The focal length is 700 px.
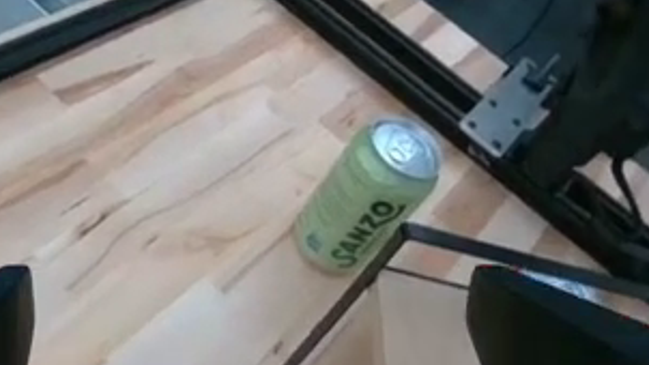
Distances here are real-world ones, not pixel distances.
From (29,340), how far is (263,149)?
1.723ft

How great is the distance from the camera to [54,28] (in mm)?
573

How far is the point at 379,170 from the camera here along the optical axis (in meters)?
0.495

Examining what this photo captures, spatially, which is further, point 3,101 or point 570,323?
point 3,101

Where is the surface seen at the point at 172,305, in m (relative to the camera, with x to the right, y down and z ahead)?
(-0.106, 0.087, 0.481)

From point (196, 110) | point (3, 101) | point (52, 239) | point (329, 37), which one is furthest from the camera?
point (329, 37)

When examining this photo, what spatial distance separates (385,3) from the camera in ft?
2.834

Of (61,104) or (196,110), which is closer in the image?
(61,104)

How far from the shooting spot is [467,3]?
106.10 inches

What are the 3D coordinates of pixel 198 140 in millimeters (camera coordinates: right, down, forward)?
(-108, -36, 589)

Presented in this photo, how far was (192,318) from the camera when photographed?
482 millimetres

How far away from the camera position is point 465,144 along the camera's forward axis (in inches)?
29.19

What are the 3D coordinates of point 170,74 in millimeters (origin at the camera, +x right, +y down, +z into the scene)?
(-140, -100, 624)

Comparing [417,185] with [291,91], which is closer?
[417,185]

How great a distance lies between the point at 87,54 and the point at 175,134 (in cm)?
11.0

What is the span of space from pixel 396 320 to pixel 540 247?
0.377 metres

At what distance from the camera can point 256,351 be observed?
491 millimetres

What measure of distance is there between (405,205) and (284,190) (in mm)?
129

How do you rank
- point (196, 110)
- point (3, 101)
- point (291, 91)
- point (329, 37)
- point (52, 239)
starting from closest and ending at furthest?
point (52, 239) → point (3, 101) → point (196, 110) → point (291, 91) → point (329, 37)

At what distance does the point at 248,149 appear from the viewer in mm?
612

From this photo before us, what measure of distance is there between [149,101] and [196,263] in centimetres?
16.3

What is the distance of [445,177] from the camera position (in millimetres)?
711

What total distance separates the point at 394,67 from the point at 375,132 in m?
0.268
